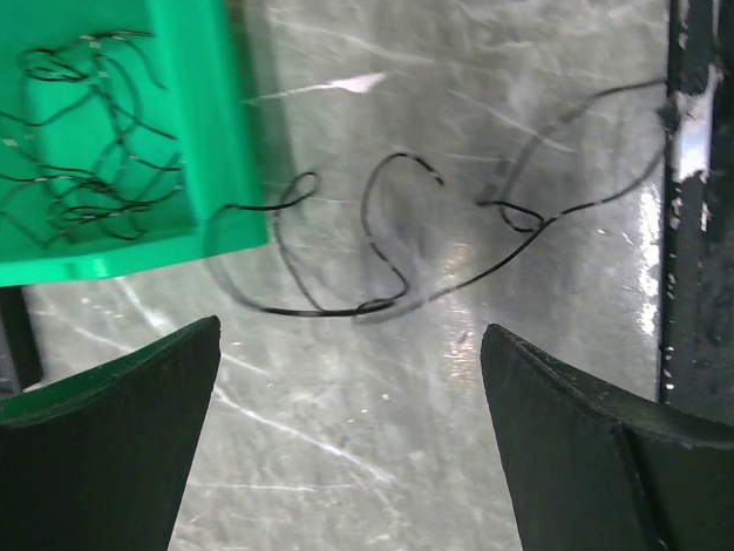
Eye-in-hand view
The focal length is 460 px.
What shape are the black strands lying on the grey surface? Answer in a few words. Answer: Thin, curvy and branching
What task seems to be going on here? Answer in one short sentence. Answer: The gripper seems to be sorting thin black wires into a green bin.
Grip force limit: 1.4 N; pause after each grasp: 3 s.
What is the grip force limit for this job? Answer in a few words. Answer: 1.4 N
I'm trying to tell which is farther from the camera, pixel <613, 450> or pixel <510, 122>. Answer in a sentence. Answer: My answer is pixel <510, 122>.
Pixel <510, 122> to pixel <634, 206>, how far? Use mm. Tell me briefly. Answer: Close to 57 mm.
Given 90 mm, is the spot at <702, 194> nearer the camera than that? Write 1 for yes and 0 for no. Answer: 0
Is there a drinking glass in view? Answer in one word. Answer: No
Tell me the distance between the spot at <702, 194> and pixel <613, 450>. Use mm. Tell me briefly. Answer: 136 mm or so.
